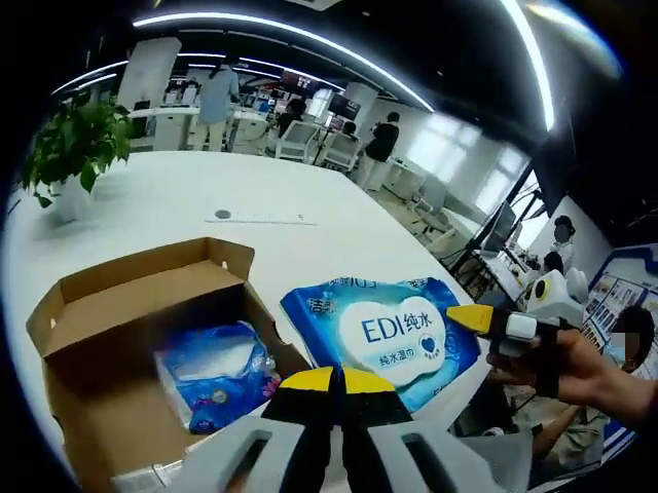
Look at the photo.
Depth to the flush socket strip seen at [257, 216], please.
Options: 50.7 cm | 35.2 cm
50.7 cm

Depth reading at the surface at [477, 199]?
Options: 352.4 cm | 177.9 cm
352.4 cm

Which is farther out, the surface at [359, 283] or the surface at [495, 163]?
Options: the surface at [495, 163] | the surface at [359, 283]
the surface at [495, 163]

